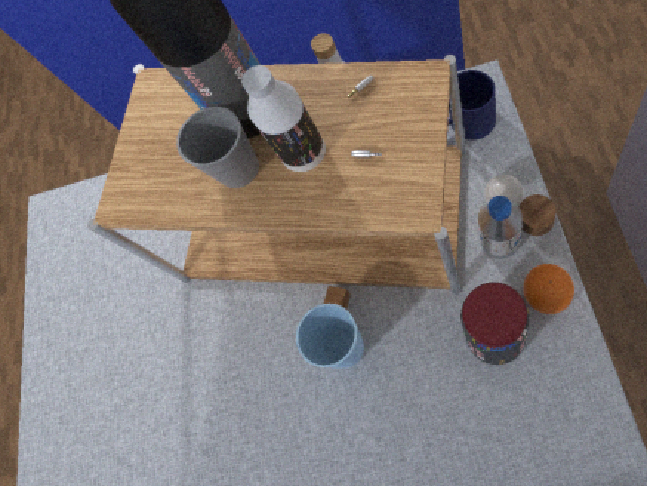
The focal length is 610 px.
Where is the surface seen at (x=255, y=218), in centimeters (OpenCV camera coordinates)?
(-7.7, -3.0, 72.0)

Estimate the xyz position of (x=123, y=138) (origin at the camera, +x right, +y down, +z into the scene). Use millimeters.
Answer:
(-255, -136, 809)

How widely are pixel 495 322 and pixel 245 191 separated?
33.2 centimetres

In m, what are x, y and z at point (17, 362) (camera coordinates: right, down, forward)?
(-0.910, 0.348, 1.991)

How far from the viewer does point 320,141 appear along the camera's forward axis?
0.705 metres

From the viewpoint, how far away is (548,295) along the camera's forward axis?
78.4cm

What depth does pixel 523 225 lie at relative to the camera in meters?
0.861

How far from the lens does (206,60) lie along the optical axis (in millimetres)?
616

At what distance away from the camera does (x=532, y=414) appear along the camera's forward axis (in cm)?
80.1

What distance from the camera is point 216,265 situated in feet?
3.200

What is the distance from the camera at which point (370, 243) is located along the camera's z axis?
0.919 m

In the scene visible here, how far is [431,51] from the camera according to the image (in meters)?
1.450

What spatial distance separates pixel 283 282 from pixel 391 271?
169 millimetres

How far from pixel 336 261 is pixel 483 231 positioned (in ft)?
0.758

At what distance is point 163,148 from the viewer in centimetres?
78.7
